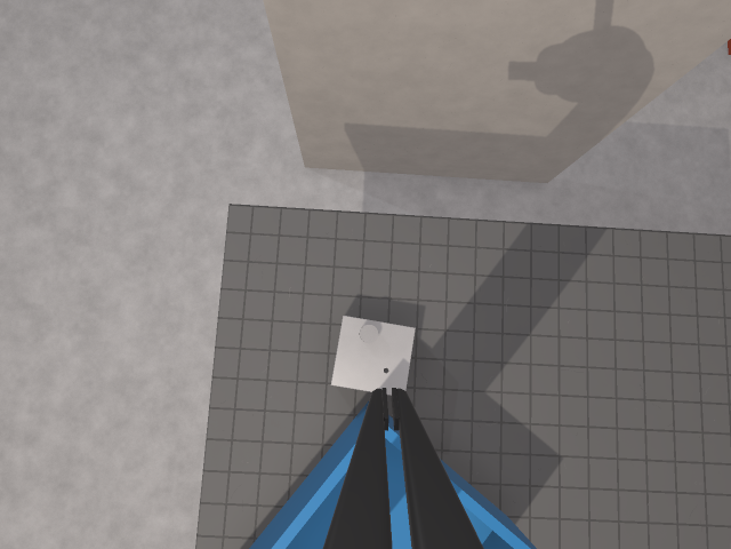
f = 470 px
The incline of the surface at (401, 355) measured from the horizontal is 0 degrees.
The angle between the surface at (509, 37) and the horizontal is 90 degrees.
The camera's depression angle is 82 degrees.
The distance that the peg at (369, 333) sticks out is 0.4 inches.
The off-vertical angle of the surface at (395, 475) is 90 degrees.
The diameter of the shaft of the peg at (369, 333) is 0.7 inches.
